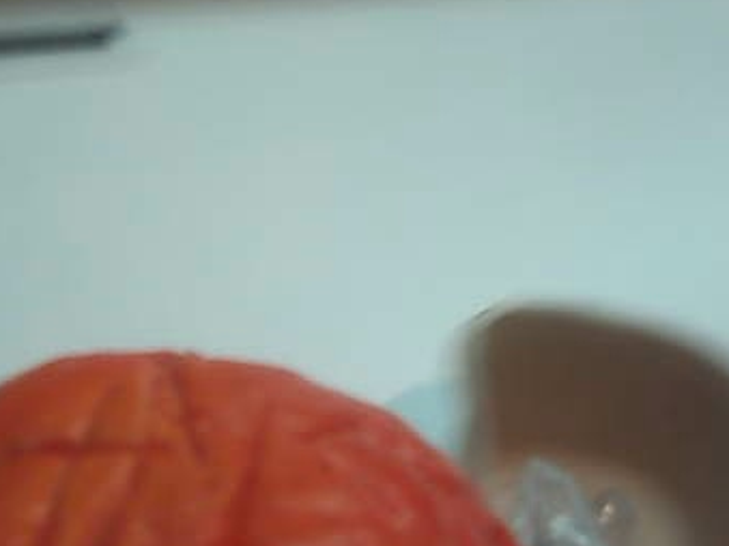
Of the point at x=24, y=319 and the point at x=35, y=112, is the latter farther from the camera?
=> Yes
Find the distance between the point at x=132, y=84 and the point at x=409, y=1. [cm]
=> 22.2
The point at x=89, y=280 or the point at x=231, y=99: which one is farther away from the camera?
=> point at x=231, y=99
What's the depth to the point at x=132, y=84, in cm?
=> 42.0
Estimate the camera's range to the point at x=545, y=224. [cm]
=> 43.9
